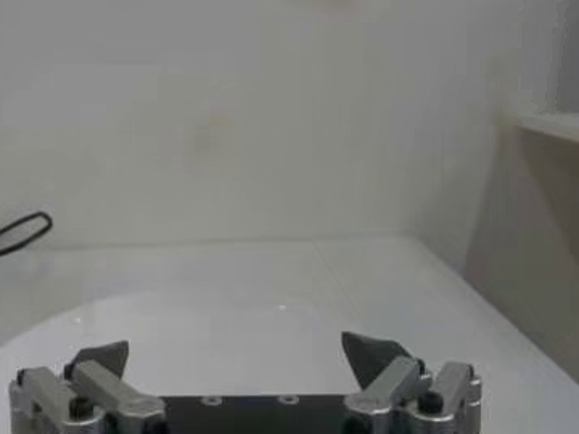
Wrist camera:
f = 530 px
Of the plate at pixel [225, 330] and the spot at [544, 283], the shallower in depth is the plate at pixel [225, 330].
The distance from the spot at [510, 410] to the plate at pixel [225, 330] is 22.7 cm.
Seen from the camera, of the spot at [568, 362] and the spot at [301, 314] the further one is the spot at [568, 362].
The distance from the camera to the spot at [348, 267] is 63.4 cm.
Seen from the camera, the spot at [510, 410] lies at a depth of 38.7 cm.
The vector from the spot at [197, 367] to the spot at [544, 283] has a length of 56.8 cm.
Seen from the camera, the spot at [232, 127] lies at a depth of 67.3 cm.
The distance between the lens and the spot at [197, 367] is 41.8 cm.
